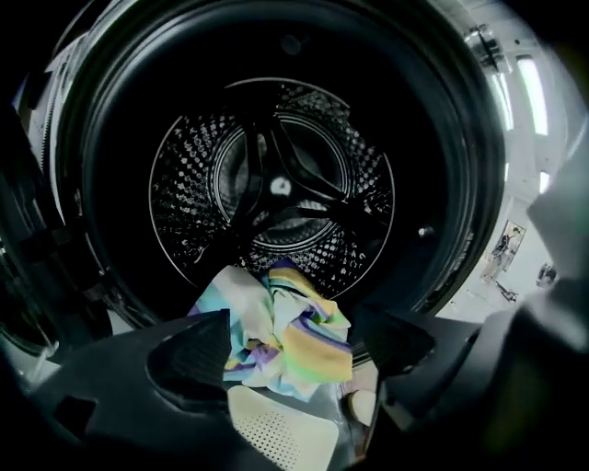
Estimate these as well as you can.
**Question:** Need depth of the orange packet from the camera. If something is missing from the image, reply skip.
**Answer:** skip

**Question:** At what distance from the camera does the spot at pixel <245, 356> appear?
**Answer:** It's 14.5 cm away.

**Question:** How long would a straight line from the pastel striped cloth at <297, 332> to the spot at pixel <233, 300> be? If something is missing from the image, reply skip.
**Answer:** Looks like 9.4 cm.

